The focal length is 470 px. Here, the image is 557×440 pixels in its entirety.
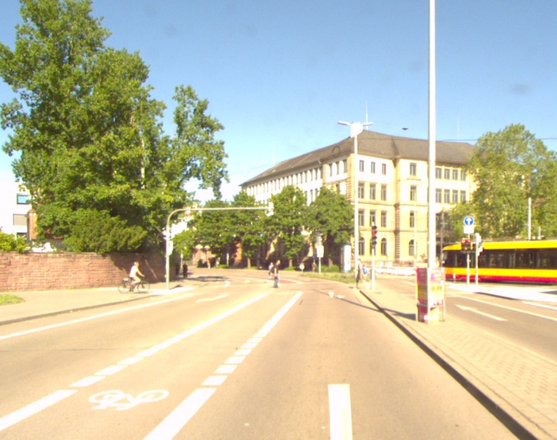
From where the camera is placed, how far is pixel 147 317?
628 inches

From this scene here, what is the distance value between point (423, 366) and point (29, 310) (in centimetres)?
1548

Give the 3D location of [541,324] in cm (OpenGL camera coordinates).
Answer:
(708, -279, -1180)

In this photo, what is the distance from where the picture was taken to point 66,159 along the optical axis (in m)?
32.1

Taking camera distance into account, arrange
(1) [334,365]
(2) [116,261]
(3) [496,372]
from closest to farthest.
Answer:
(3) [496,372]
(1) [334,365]
(2) [116,261]

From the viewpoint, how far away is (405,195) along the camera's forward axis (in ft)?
259

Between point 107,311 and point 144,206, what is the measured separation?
16.3 m

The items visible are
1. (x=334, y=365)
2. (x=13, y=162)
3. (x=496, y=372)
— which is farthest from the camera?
(x=13, y=162)

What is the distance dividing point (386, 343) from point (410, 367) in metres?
2.30

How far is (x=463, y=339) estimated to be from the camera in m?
8.62

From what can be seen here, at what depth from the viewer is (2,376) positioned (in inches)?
311

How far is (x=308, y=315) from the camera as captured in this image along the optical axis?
49.1ft

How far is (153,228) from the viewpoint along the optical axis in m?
38.1

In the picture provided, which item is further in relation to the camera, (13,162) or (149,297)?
(13,162)

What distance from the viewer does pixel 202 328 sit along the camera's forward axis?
505 inches

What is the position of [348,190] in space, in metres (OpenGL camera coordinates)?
(11.86, 4.58, -76.62)

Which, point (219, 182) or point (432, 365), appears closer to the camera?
point (432, 365)

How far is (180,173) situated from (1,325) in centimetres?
2389

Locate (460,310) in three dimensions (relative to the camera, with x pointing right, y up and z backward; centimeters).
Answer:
(614, -303, -1509)

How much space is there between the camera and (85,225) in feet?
103

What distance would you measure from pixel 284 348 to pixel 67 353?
4.28 meters

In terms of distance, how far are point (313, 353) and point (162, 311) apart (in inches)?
411
